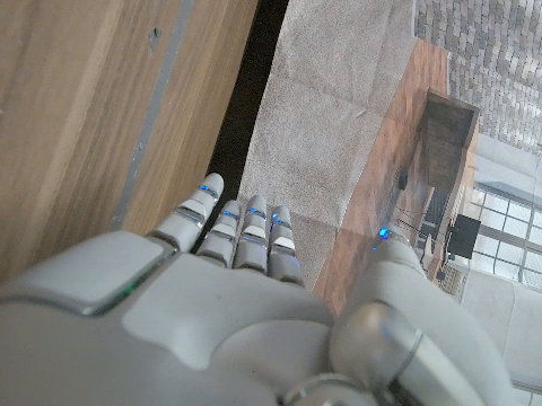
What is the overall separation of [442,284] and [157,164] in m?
0.53

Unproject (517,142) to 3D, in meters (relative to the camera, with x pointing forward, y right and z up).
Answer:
(0.476, 0.523, 0.119)

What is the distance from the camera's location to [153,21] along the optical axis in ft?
0.69

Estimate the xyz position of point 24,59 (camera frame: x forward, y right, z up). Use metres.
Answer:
(0.129, -0.111, 0.060)

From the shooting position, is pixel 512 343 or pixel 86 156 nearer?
pixel 86 156

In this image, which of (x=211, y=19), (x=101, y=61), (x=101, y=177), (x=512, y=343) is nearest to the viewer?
(x=101, y=61)

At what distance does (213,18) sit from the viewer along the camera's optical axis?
32.1 cm

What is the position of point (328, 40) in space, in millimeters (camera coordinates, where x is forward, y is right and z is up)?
(471, 110, 286)

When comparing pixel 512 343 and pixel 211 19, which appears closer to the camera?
pixel 211 19

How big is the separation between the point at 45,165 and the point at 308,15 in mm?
483

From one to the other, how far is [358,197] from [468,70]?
34.3cm

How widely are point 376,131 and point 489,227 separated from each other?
30.0 centimetres

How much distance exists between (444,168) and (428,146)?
0.175 ft

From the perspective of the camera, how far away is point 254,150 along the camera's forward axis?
456mm

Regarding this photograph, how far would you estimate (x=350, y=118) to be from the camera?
1.527 feet

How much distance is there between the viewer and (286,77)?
0.47m

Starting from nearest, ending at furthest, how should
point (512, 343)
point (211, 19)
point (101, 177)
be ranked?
point (101, 177) → point (211, 19) → point (512, 343)

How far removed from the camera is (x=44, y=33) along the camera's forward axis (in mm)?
135

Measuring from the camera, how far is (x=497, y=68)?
1.580 ft

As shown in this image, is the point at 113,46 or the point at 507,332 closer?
the point at 113,46

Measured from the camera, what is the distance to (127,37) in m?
0.19

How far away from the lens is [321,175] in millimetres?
458

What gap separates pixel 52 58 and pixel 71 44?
0.01 m
